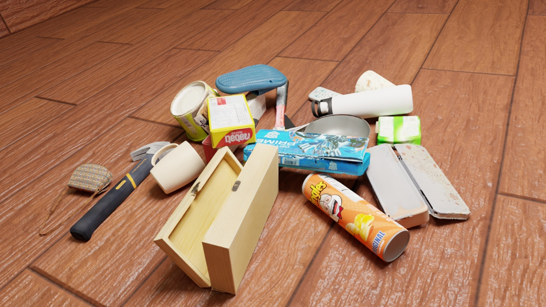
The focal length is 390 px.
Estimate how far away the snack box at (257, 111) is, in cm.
99.3
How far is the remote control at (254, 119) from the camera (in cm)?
92.2
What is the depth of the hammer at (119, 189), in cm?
88.7
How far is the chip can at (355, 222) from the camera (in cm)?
70.1
